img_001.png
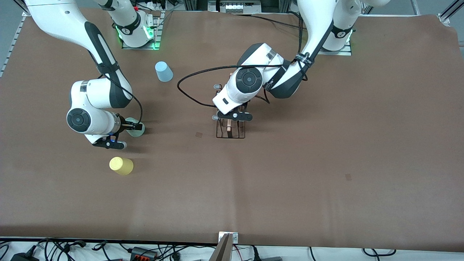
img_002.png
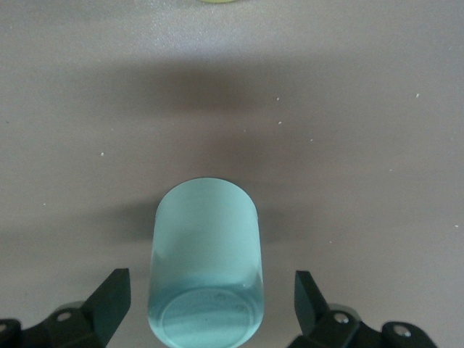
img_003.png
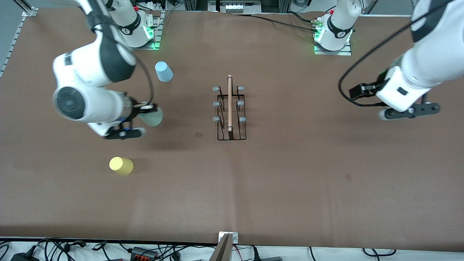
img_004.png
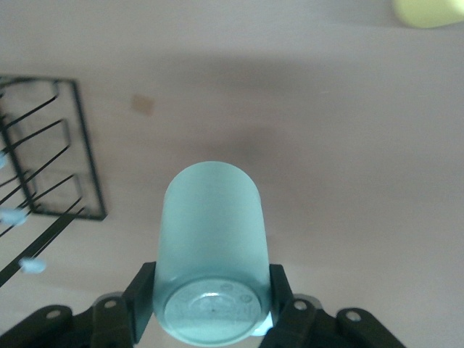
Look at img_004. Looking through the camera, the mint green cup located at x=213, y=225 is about 14cm away.
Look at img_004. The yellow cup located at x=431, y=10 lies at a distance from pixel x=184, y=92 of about 29cm.
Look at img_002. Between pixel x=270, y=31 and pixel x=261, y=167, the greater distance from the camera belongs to pixel x=261, y=167.
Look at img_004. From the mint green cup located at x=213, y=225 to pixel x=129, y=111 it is 30cm.
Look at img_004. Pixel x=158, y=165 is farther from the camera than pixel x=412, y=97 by 8cm.
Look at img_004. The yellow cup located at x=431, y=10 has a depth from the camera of 29cm.
